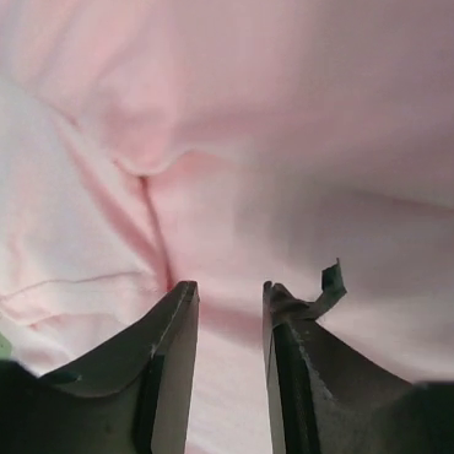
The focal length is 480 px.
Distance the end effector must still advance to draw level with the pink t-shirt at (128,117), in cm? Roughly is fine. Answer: about 5cm
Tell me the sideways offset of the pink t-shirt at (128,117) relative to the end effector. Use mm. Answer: 35mm left
